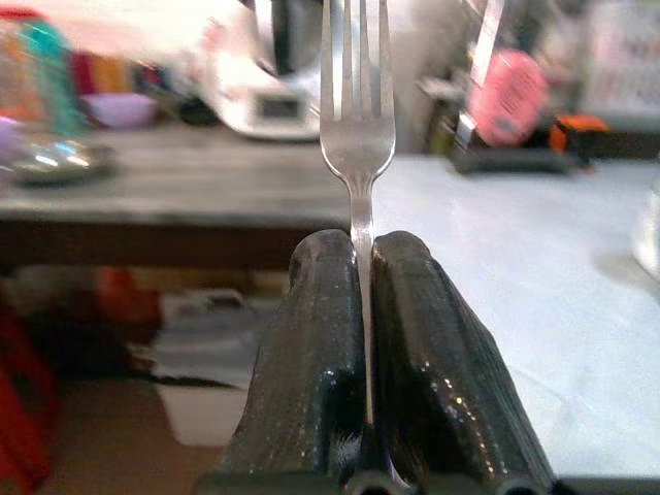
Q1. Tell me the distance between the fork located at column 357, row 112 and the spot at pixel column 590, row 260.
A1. 37.3 centimeters

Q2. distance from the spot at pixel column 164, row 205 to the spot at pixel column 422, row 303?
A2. 49.0 centimeters

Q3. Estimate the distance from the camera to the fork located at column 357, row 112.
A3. 12.1 centimeters

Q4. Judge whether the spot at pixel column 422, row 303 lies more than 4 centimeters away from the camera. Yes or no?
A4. yes

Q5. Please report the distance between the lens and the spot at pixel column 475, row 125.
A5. 73.1 centimeters

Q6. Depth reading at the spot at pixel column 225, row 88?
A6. 85.7 centimeters

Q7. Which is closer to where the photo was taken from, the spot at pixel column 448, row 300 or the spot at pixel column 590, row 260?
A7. the spot at pixel column 448, row 300

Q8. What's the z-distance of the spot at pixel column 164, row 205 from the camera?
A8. 50.4 centimeters

